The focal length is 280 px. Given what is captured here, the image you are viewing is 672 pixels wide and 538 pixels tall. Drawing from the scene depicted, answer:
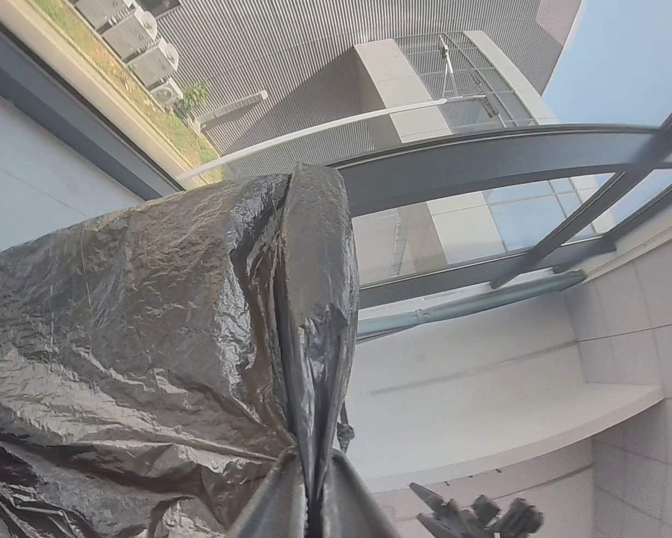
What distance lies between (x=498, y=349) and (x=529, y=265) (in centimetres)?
104.8

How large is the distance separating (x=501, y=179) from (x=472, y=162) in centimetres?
10.3

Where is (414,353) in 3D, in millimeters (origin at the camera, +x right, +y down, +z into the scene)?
(840, 877, 2896)

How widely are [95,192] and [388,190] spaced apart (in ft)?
2.498

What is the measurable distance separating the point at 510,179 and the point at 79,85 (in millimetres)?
1135

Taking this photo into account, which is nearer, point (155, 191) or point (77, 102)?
point (77, 102)

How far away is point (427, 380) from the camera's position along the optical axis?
9.012 ft

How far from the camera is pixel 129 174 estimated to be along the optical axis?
0.570 metres

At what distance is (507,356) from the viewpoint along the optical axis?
2.724 meters

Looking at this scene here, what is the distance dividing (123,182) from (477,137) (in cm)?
103.3

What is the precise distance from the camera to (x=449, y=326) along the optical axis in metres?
2.949

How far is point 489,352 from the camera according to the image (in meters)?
2.770

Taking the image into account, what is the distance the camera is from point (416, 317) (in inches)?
110.57

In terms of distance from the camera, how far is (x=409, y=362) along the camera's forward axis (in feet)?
9.397

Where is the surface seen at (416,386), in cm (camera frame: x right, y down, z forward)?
(85.1, 118.1, 273.1)

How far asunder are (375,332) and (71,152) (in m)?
2.770

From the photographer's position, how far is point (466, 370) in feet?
8.952

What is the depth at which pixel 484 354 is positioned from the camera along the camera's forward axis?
277.1cm

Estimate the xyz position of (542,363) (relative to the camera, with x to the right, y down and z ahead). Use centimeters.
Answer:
(226.5, 94.8, 263.1)
